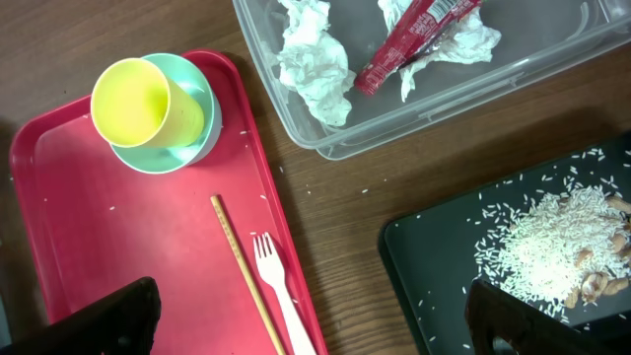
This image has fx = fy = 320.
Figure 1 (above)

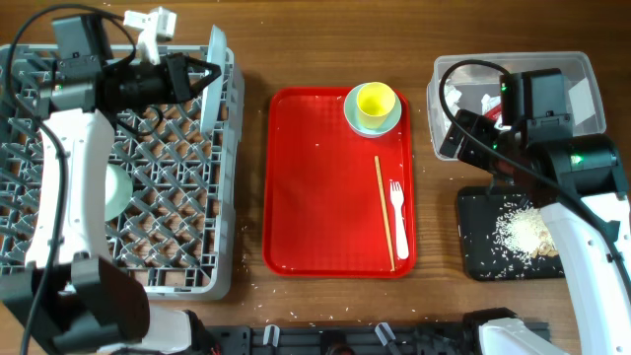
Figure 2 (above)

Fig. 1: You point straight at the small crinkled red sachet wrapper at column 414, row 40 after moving 9 cm to the right and 6 cm up.
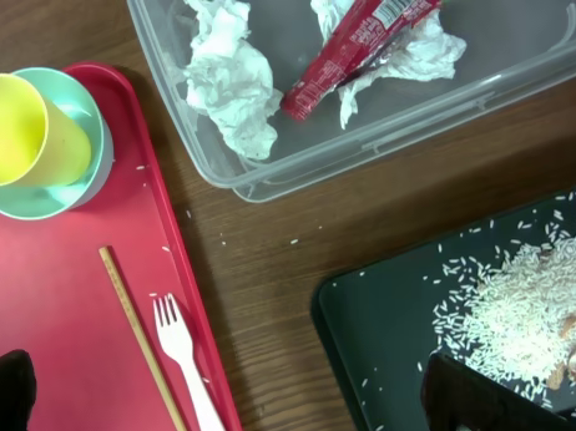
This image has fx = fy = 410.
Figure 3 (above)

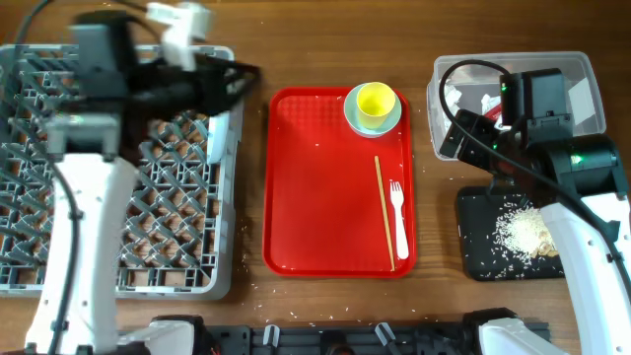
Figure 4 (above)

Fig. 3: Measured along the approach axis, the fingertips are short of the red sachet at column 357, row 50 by 25 cm.
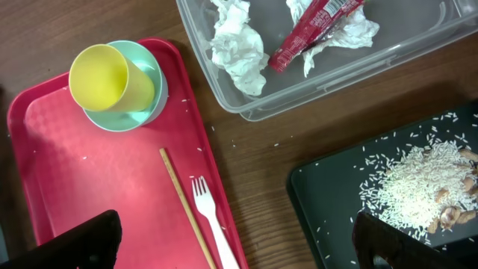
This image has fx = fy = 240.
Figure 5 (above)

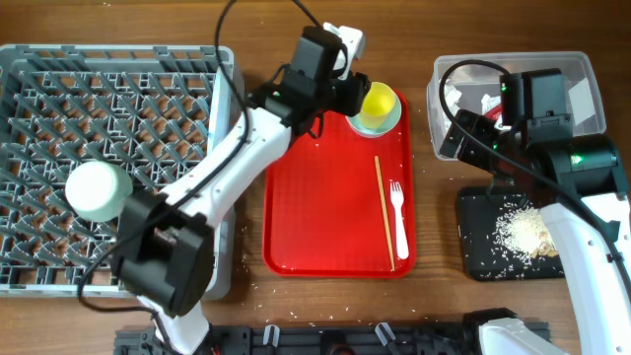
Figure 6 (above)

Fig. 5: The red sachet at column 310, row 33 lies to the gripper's right.
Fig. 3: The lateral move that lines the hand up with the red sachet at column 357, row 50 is 9 cm to the right.
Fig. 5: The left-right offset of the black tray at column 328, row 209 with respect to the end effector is 12 cm to the right.
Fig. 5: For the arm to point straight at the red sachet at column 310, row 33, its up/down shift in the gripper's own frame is 6 cm up.
